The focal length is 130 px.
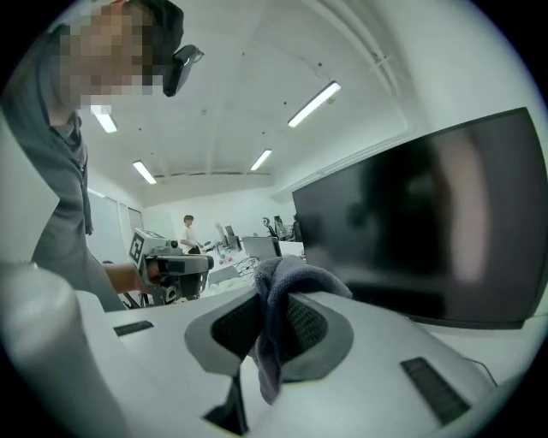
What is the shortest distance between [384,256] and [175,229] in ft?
14.571

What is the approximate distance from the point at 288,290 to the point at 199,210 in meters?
4.327

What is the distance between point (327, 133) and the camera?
2.662 metres

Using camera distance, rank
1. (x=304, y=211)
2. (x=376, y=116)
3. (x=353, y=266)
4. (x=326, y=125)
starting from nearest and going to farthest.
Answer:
(x=353, y=266), (x=304, y=211), (x=376, y=116), (x=326, y=125)

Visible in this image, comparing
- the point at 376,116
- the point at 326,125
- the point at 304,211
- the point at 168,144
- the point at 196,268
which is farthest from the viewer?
the point at 326,125

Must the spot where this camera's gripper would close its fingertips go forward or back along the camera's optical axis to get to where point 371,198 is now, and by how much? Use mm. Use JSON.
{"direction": "forward", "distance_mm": 113}

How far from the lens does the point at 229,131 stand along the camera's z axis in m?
2.475

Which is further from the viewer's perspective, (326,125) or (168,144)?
(326,125)

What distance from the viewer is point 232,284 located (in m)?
0.499

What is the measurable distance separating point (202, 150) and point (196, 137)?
485 mm

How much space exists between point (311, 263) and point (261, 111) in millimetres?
2926

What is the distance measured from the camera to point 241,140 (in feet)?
9.581

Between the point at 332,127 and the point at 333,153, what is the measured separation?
64.0 cm

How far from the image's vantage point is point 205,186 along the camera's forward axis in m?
3.894

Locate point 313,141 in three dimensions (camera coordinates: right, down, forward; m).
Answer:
(1.074, -2.117, 3.082)

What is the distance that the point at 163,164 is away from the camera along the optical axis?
2678 mm

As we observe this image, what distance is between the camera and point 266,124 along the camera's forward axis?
254.0 cm

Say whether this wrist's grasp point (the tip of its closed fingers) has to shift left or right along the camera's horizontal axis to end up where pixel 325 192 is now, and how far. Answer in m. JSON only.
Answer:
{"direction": "right", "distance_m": 0.140}

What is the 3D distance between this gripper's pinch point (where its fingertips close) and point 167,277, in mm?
183

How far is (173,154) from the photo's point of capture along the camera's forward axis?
98.31 inches

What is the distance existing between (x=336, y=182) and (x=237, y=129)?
10.158 ft

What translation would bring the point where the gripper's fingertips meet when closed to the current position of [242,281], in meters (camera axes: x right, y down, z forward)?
(-0.126, 0.209, 0.410)

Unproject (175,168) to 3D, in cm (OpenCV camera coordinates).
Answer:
(-282.5, -150.8, 306.4)

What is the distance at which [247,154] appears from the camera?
11.671ft

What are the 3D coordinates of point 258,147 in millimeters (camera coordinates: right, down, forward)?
(-444, -2060, 3364)

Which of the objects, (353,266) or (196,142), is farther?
(196,142)

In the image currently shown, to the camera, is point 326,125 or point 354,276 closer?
point 354,276
